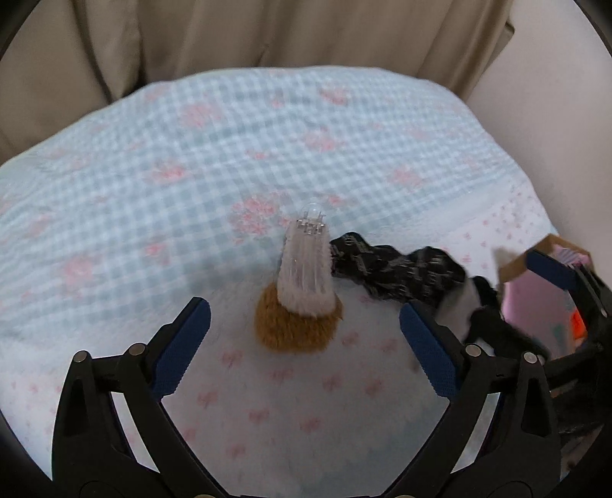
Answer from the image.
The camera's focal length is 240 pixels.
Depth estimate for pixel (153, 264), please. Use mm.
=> Approximately 181 mm
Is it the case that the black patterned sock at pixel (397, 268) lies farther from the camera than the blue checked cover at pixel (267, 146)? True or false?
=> False
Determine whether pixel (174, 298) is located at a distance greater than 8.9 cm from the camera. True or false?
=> True
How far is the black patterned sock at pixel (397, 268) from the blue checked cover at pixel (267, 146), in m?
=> Approximately 0.205 m
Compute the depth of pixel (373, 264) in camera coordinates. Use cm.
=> Approximately 18.6 cm
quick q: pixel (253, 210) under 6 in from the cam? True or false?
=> False
